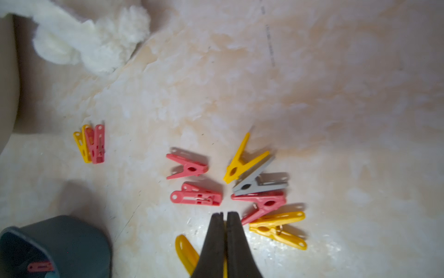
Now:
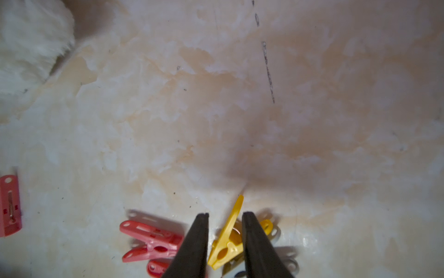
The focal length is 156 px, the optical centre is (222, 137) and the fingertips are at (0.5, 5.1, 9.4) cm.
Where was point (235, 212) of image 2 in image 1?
[243, 144]
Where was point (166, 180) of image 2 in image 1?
[197, 125]
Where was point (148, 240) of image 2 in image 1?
[184, 163]
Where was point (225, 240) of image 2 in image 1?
[235, 162]
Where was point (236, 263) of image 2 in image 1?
[243, 178]
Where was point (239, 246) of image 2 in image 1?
[245, 165]
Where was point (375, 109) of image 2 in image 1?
[350, 66]
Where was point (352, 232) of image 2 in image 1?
[332, 161]
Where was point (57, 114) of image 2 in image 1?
[131, 84]
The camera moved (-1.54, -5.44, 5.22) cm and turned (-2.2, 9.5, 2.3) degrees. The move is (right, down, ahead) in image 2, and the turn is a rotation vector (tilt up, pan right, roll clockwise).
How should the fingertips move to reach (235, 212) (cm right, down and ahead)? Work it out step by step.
Same point in image 1: (243, 144)
Lens distortion: small
With the camera's turn undone = (243, 144) rotated by (2.2, -9.5, -2.3) degrees = (217, 138)
Disparity in y = 138 − 212 = -74 px
Pixels from centre = 138 − 137 = 1 px
Depth = (focal length × move down − pixels from centre × move ahead) / disparity = (156 × (-5.44) − 1 × 5.22) / (-74) = (-848.64 − 5.22) / (-74) = -853.86 / (-74) = 11.5 cm
Right of the camera ≈ 0.9 cm
Down from the camera ≈ 5.2 cm
Offset = (right, down, depth) − fingertips = (0.9, 5.2, 11.5) − (0.5, 5.1, 9.4) = (0.4, 0.1, 2.1) cm
Between the fingers? no
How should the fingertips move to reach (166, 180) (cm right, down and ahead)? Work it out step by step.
Same point in image 1: (197, 125)
Lens distortion: small
With the camera's turn undone = (197, 125) rotated by (2.2, -9.5, -2.3) degrees = (169, 120)
Disparity in y = 120 − 180 = -60 px
Pixels from centre = 120 − 137 = -17 px
Depth = (focal length × move down − pixels from centre × move ahead) / disparity = (156 × (-5.44) − (-17) × 5.22) / (-60) = (-848.64 − (-88.74)) / (-60) = -759.9 / (-60) = 12.7 cm
Right of the camera ≈ -4.6 cm
Down from the camera ≈ 3.3 cm
Offset = (right, down, depth) − fingertips = (-4.6, 3.3, 12.7) − (0.5, 5.1, 9.4) = (-5.1, -1.8, 3.3) cm
Between the fingers? no
